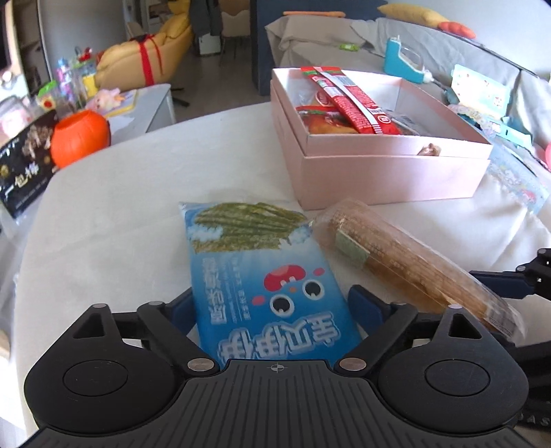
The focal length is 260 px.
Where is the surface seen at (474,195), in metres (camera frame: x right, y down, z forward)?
(0.220, -0.035, 0.224)

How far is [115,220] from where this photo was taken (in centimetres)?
20.1

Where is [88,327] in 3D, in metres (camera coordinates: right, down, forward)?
(-0.069, 0.037, 0.071)

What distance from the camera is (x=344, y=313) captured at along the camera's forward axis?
0.125m

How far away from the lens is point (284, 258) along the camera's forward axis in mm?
146

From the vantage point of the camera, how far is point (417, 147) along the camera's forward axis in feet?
0.569

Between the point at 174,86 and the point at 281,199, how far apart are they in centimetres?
249.1

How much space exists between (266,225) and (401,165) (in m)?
0.116

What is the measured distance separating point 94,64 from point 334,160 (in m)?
3.688

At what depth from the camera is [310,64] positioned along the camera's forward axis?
1.058 meters

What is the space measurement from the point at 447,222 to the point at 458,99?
707mm

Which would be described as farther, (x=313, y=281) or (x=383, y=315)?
(x=313, y=281)

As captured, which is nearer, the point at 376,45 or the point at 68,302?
the point at 68,302

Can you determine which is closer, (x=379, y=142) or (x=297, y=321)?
(x=297, y=321)

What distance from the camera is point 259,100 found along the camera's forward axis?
170.7cm

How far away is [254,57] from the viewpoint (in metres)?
1.701

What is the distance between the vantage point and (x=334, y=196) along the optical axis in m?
0.198
